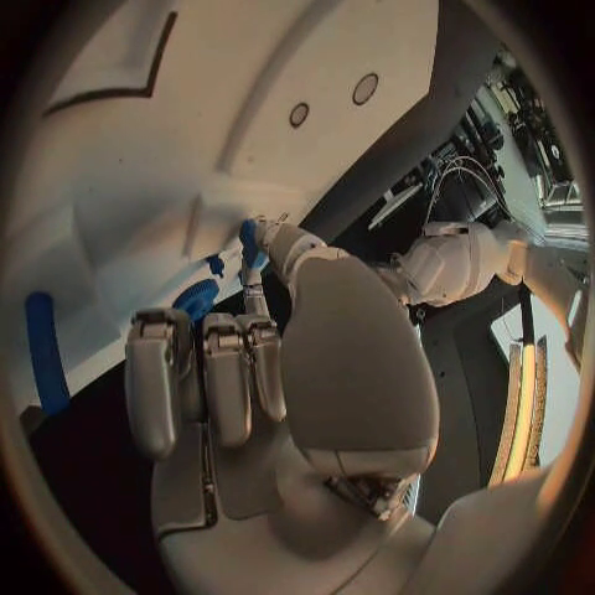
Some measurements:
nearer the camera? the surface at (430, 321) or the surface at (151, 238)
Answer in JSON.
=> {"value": "surface at (151, 238)"}
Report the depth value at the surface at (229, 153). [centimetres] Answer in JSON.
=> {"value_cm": 6.9}
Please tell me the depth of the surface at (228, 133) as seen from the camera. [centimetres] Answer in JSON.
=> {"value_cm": 6.2}
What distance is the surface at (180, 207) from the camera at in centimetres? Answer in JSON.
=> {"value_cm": 7.7}
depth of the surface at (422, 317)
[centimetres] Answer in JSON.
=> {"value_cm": 238.4}
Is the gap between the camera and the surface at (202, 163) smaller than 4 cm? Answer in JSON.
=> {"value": false}
